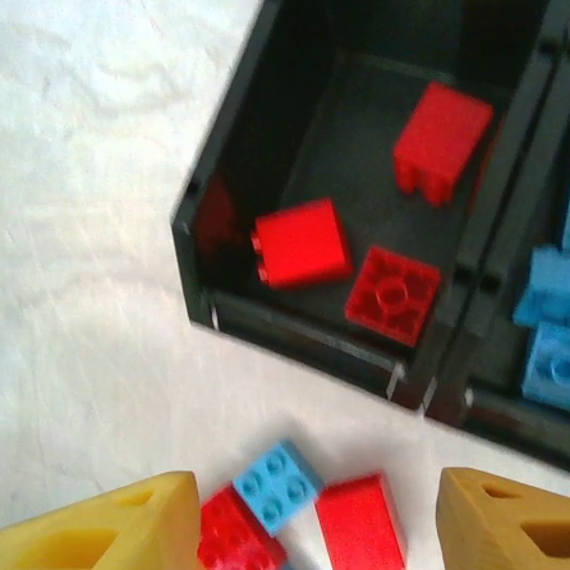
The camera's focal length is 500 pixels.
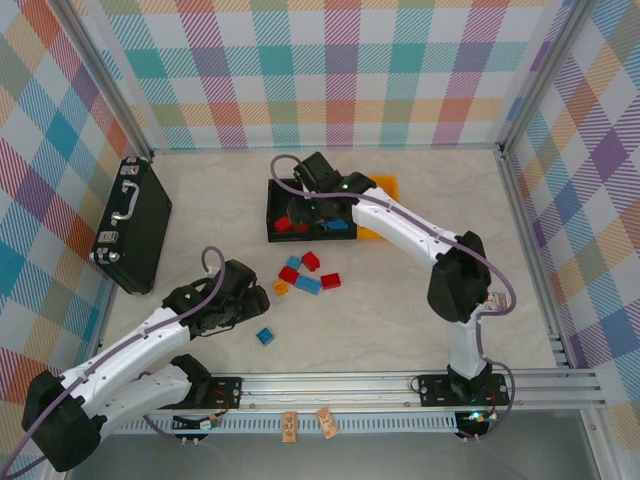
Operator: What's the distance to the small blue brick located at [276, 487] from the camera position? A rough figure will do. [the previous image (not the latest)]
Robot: 10 inches.
